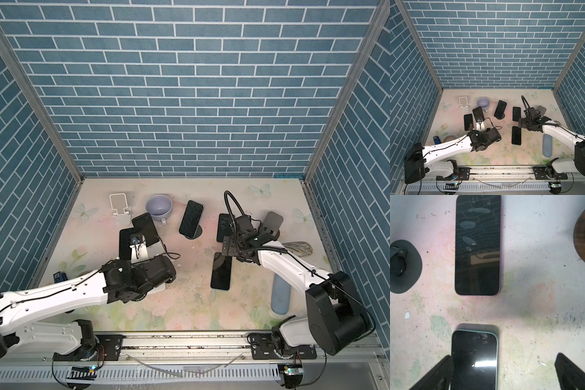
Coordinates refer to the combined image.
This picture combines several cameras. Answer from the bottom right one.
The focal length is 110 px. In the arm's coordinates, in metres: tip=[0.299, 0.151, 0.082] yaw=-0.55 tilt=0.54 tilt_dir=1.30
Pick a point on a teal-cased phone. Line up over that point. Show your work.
Teal-cased phone: pixel (474, 357)
Spot straight below the gripper: (508, 335)
Error right in the image ≈ -0.051 m
Error up in the image ≈ -0.029 m
Image right, in the arm's axes = (cos(yaw), sin(yaw)) = (cos(-0.55), sin(-0.55)) = (0.853, -0.523)
Image up, in the arm's axes = (-sin(yaw), cos(yaw)) = (0.523, 0.853)
Move = error right × image right + error up × image up = -0.051 × (0.853, -0.523) + (-0.029) × (0.523, 0.853) = (-0.059, 0.002) m
Goal = tip + move = (0.299, 0.151) + (-0.059, 0.002) = (0.240, 0.153) m
Distance to move = √((-0.059)² + 0.002²) = 0.059 m
Lined up before moving (within 0.02 m)? 0.059 ≥ 0.02, so no
